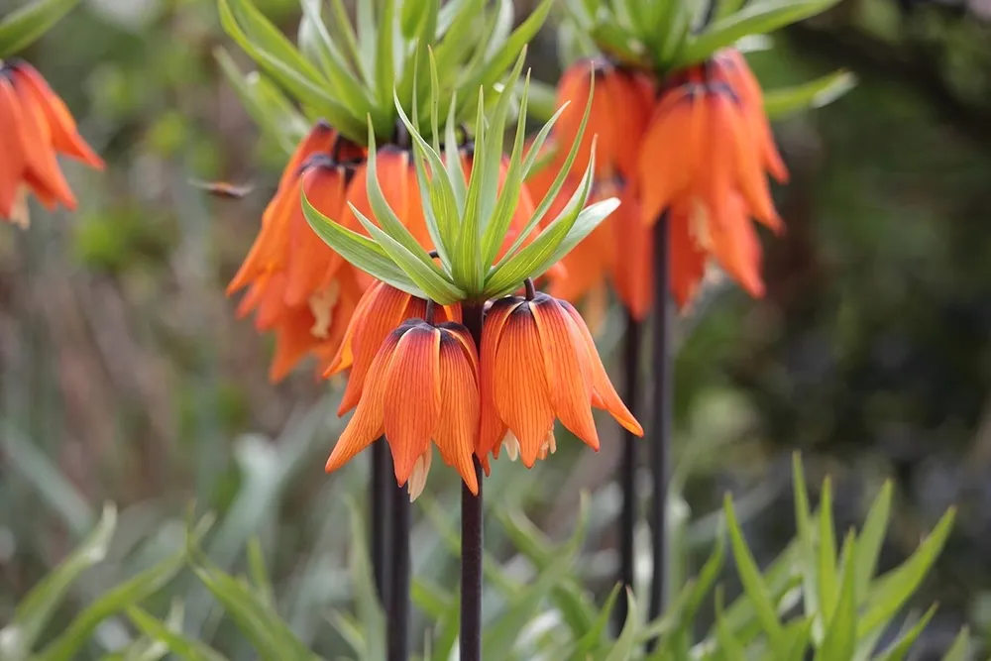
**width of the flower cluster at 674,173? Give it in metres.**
Around 0.105 metres across.

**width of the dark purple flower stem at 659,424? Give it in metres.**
Around 0.008 metres across.

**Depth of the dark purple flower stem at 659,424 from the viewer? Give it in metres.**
That's 0.699 metres.

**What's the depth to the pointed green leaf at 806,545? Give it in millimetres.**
Somewhere near 691 millimetres.

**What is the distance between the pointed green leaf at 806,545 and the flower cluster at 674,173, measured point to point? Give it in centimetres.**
Somewhere around 17.4 centimetres.

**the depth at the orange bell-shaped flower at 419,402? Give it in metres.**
Around 0.488 metres.

